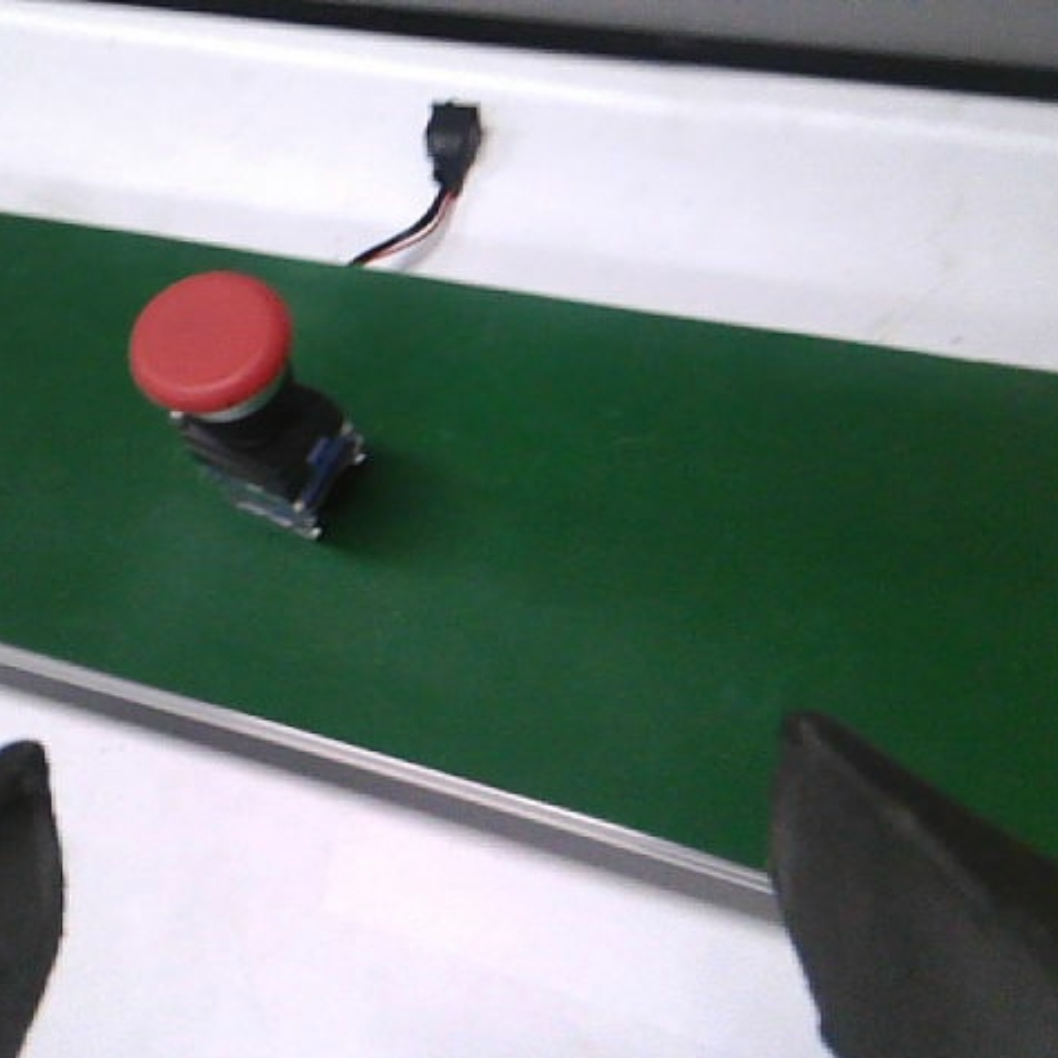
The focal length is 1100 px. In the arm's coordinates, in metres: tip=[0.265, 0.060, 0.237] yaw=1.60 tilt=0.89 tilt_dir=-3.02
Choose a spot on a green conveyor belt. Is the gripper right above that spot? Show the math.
Green conveyor belt: at (629, 535)
Spot straight below the gripper: (523, 1023)
Error right in the picture ~ 0.038 m
Error up in the picture ~ 0.109 m
Picture right, in the arm's axes = (cos(yaw), sin(yaw)) = (cos(1.60), sin(1.60)) = (-0.029, 1.000)
Picture up, in the arm's axes = (-sin(yaw), cos(yaw)) = (-1.000, -0.029)
Move = error right * picture right + error up * picture up = 0.038 * (-0.029, 1.000) + 0.109 * (-1.000, -0.029) = (-0.110, 0.035) m
Goal = tip + move = (0.265, 0.060) + (-0.110, 0.035) = (0.155, 0.095) m
Distance to move = sqrt((-0.110)**2 + 0.035**2) = 0.115 m
Lined up (within 0.02 m)? 0.115 >= 0.02, so no
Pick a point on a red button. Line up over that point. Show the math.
Red button: at (213, 336)
Spot straight below the gripper: (523, 1023)
Error right in the picture ~ -0.050 m
Error up in the picture ~ 0.116 m
Picture right, in the arm's axes = (cos(yaw), sin(yaw)) = (cos(1.60), sin(1.60)) = (-0.029, 1.000)
Picture up, in the arm's axes = (-sin(yaw), cos(yaw)) = (-1.000, -0.029)
Move = error right * picture right + error up * picture up = -0.050 * (-0.029, 1.000) + 0.116 * (-1.000, -0.029) = (-0.115, -0.053) m
Goal = tip + move = (0.265, 0.060) + (-0.115, -0.053) = (0.150, 0.007) m
Distance to move = sqrt((-0.115)**2 + (-0.053)**2) = 0.127 m
Lined up before the move (within 0.02 m)? 0.127 >= 0.02, so no
